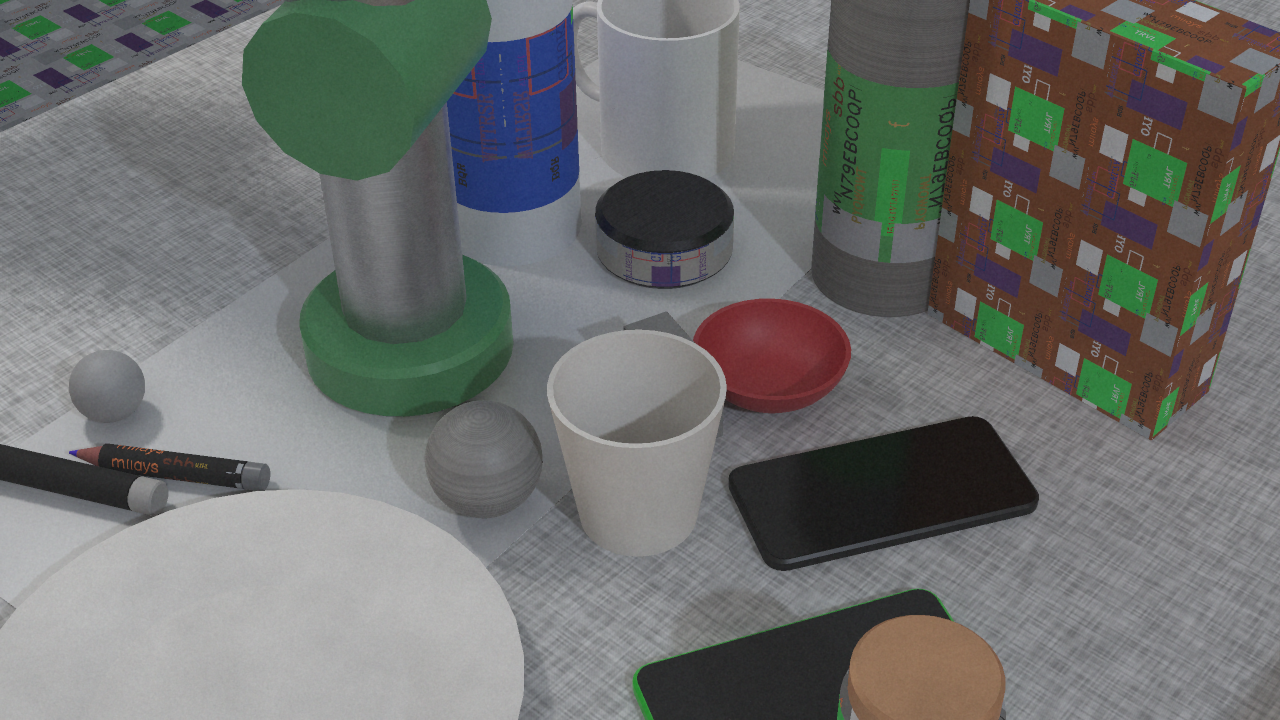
Q: How far is the mug near x=664, y=83 from me, looking through this camera?
A. 1.00 meters
B. 1.74 meters
A: A. 1.00 meters
Q: 0.53 meters: is pixel x=590, y=81 farther than that from the camera?
A. Yes
B. No
A: A. Yes
Q: which one closer to camera, the phone near x=880, y=492 or pixel x=705, y=256?
A. the phone near x=880, y=492
B. pixel x=705, y=256
A: A. the phone near x=880, y=492
